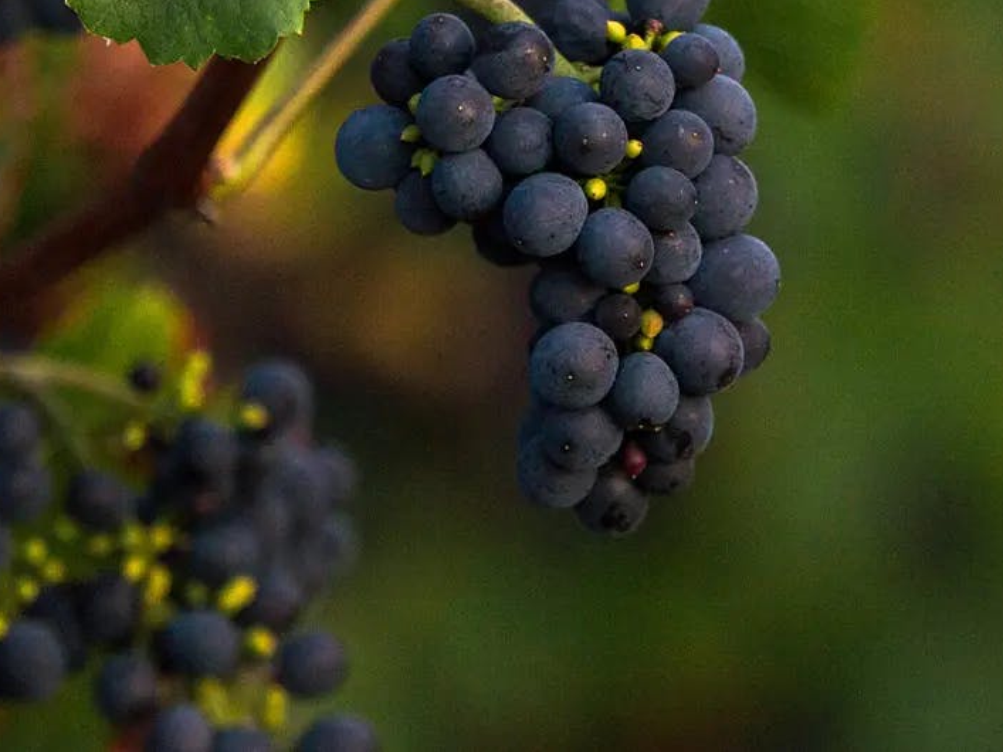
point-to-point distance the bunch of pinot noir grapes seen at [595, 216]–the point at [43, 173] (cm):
27.4
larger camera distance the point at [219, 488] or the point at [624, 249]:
point at [219, 488]
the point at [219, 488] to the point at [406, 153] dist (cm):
13.0
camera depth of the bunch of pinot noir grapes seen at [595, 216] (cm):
44.8
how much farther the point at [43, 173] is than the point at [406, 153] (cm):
23.5
